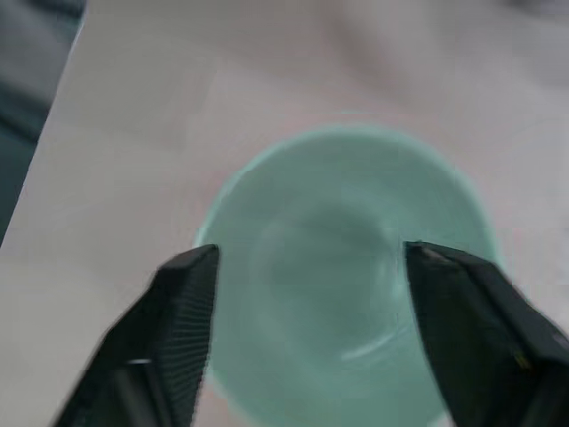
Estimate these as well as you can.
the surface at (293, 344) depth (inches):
6.6
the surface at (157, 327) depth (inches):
2.5
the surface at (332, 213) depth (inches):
6.9
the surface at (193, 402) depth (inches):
3.0
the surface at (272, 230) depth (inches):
6.9
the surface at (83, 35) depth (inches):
7.6
